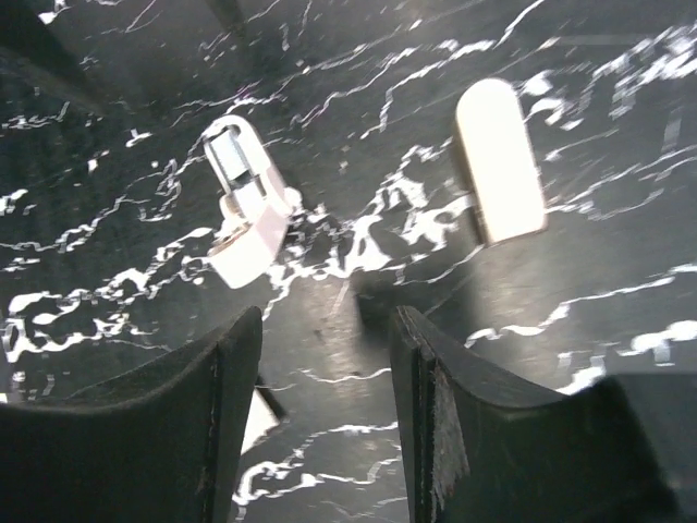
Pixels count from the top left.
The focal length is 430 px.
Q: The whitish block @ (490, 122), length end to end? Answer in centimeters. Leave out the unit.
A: 6
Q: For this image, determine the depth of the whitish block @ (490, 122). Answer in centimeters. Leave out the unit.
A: 17
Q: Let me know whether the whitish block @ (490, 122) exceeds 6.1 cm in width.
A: no
